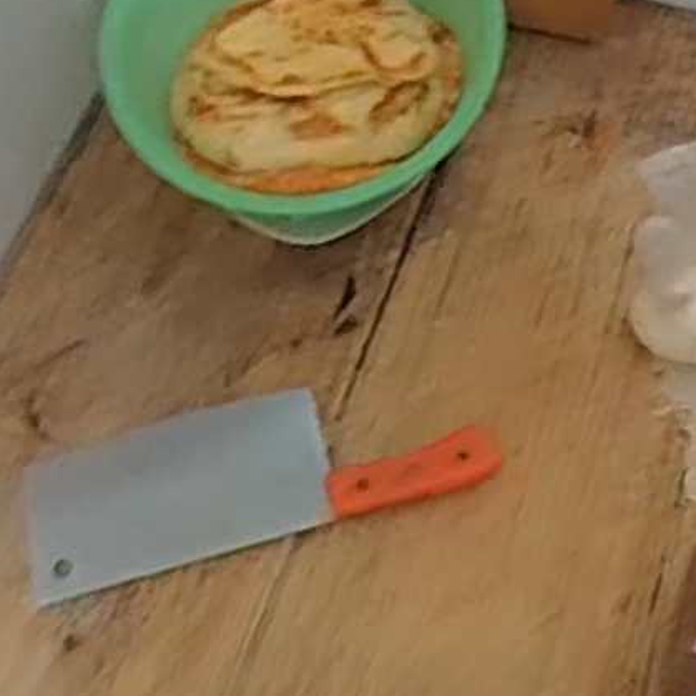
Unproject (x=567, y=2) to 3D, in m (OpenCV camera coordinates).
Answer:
(0.150, -0.237, 0.746)

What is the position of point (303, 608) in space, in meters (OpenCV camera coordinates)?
(-0.024, 0.140, 0.614)

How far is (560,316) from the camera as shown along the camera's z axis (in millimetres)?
667

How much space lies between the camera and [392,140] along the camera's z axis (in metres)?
0.637

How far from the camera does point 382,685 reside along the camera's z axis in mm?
596

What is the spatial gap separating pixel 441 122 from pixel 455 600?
0.271 meters

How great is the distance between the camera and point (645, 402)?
63.9cm

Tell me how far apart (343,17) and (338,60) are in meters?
0.038

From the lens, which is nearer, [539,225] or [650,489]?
[650,489]

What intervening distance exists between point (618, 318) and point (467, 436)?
0.426 ft

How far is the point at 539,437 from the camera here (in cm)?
63.7

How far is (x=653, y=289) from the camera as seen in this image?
24.15 inches

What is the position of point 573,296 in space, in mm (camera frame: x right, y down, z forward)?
(137, -31, 671)

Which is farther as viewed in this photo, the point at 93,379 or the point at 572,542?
the point at 93,379

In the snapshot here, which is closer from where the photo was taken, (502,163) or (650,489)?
(650,489)

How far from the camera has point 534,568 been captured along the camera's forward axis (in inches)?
24.09

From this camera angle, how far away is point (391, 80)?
0.644 m

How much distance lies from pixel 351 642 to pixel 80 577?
0.153 m

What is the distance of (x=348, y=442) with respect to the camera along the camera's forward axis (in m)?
0.642

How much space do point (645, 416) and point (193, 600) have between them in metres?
0.272

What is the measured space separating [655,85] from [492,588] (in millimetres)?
353
